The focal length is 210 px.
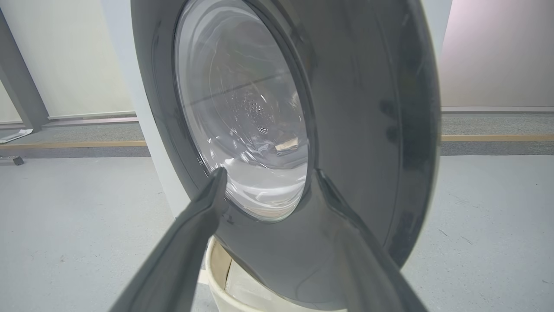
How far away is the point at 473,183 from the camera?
0.927 metres

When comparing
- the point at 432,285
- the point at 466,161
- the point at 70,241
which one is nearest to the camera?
the point at 432,285

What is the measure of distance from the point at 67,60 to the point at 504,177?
2528 mm

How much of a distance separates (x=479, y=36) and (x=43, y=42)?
2564mm

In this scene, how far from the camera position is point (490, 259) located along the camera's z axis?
60.6 centimetres

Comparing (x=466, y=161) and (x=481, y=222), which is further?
(x=466, y=161)

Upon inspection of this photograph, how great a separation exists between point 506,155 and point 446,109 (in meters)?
0.397

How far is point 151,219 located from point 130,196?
24.8 cm

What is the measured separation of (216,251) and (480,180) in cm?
117.2

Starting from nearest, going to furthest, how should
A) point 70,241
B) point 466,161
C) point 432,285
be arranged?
1. point 432,285
2. point 70,241
3. point 466,161

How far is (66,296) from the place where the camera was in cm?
57.6

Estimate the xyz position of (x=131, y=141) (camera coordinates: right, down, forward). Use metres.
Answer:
(-0.881, -0.059, 1.282)

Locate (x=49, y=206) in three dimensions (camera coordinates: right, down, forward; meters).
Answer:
(-1.067, 0.260, 0.951)

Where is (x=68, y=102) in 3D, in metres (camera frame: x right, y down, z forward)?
(-1.484, -0.346, 1.453)

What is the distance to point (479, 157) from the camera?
1106 millimetres

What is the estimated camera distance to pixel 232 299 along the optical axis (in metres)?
0.337

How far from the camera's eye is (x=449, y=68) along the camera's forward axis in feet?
3.867

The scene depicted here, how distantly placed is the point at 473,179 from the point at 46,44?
2521 mm

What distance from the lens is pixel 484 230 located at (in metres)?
0.703

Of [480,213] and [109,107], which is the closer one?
[480,213]

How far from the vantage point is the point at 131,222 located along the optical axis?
847 millimetres

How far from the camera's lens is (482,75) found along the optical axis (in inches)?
46.03

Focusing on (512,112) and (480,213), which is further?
(512,112)
